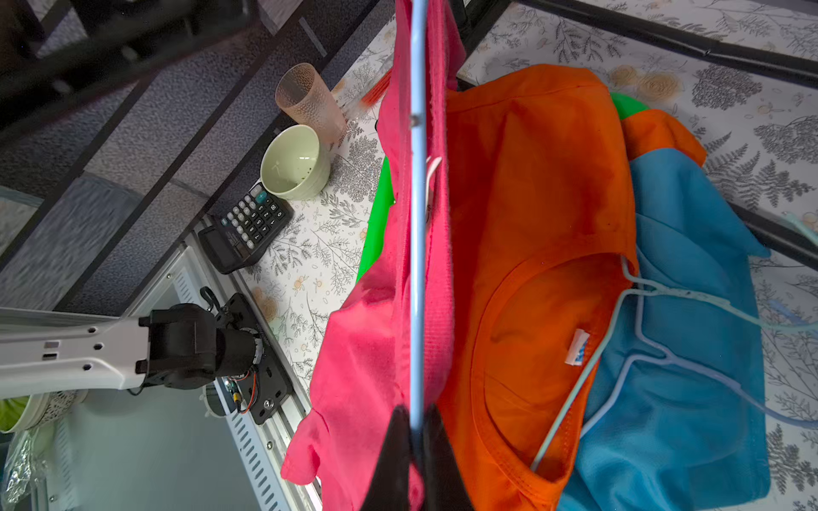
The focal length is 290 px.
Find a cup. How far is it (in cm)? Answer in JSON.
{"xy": [294, 87], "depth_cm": 46.8}
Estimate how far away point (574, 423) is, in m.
0.197
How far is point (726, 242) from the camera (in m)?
0.249
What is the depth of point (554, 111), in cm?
25.4
